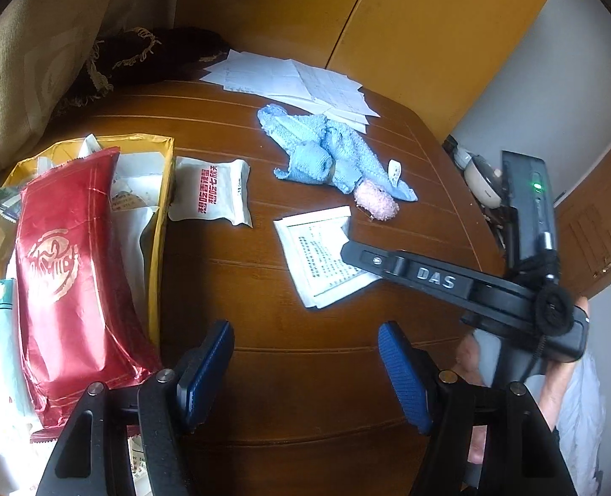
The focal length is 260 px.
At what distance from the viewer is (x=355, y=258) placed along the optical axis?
190 millimetres

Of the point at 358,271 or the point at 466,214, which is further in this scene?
the point at 466,214

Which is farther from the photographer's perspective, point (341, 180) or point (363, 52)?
point (363, 52)

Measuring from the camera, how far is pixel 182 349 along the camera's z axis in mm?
143

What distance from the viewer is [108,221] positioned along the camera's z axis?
0.10m

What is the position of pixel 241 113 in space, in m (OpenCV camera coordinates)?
(-0.086, -0.181, 0.309)

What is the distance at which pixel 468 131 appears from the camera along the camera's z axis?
4.049 ft

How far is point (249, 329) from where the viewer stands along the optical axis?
0.17 metres

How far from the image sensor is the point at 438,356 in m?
0.21

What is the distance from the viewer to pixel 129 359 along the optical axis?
78 millimetres

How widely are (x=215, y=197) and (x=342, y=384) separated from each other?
17.5 cm

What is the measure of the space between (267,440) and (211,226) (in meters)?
0.16

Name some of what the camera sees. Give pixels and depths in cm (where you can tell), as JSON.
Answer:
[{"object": "yellow box", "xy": [160, 234], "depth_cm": 13.3}, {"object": "dark fringed cloth", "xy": [153, 56], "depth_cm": 28.4}, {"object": "red bag", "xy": [65, 259]}, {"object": "beige curtain", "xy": [36, 48]}]

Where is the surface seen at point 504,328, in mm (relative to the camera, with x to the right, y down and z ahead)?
(97, 39, 94)

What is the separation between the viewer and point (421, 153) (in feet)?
1.46

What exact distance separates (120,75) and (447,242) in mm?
546

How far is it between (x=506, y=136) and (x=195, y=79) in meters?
1.81
